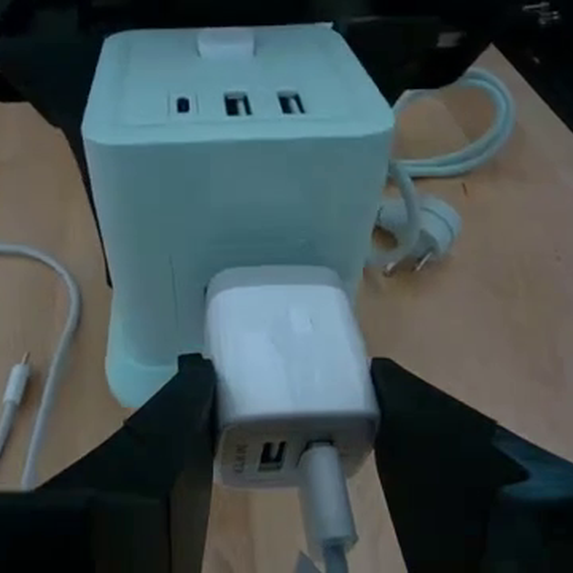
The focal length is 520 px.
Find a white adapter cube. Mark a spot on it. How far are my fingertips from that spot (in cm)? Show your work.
Where the fingertips would meet: at (286, 382), depth ≈ 11.0 cm
White adapter cube: at (287, 350), depth ≈ 9.7 cm
Ahead = object depth − fingertip depth = 9.7 − 11.0 = -1.3 cm
Right of the fingertips ≈ -0.1 cm
Down from the fingertips ≈ -0.8 cm
Total distance = √(ahead² + right² + down²) = √((-1.3)² + (-0.1)² + (-0.8)²) = 1.5 cm
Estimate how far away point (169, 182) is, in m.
0.098
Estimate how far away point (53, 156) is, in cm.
34.1
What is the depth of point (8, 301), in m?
0.262
